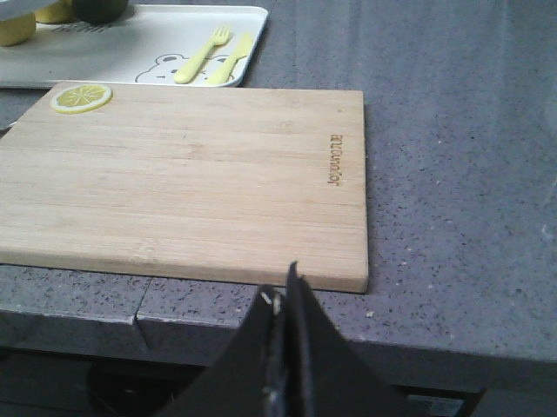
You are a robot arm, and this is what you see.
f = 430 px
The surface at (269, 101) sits 42.5 cm from the camera.
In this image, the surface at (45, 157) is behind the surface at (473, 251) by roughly 7.2 cm.
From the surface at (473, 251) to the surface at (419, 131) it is 15.2 cm.
